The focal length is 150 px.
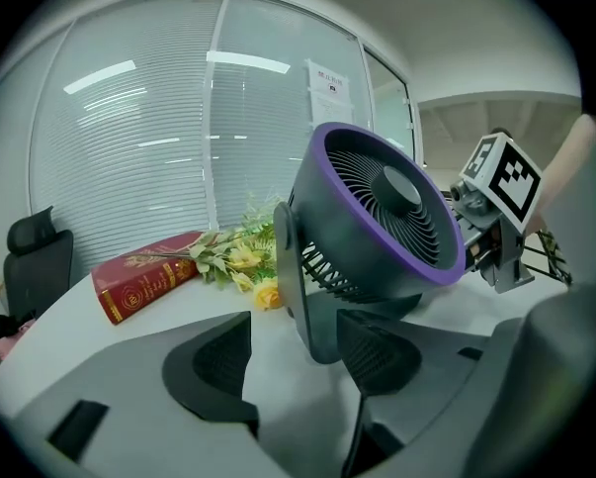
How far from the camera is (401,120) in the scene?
1.267m

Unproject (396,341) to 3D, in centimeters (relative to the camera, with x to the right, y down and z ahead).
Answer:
(3.8, 3.9, 4.5)

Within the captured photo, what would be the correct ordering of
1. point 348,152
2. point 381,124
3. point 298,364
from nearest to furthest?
point 298,364
point 348,152
point 381,124

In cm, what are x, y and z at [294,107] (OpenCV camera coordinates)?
(-1.7, -69.9, 65.0)

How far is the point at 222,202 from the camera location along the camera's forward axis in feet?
2.019

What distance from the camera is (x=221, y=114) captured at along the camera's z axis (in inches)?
20.10

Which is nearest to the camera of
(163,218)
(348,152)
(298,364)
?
(298,364)

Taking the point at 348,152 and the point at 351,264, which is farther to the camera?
the point at 348,152

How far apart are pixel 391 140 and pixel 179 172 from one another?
5.872ft

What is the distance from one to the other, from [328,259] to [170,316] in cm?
21.0

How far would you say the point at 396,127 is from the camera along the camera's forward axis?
1.245m

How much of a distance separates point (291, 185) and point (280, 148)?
0.633 feet

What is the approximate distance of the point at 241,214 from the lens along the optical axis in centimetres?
66.9

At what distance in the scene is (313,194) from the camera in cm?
9.1

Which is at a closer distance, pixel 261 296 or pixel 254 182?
pixel 261 296

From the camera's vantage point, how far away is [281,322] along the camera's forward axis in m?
0.149

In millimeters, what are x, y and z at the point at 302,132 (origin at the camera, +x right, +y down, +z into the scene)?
(29, -574, 710)

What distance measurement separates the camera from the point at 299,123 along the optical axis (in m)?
0.689

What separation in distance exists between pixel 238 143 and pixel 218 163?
0.432 ft

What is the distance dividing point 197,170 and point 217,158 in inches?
4.04

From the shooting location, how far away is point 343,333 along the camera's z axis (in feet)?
0.260

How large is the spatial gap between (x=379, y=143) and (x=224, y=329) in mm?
195

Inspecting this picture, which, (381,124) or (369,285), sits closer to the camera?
(369,285)
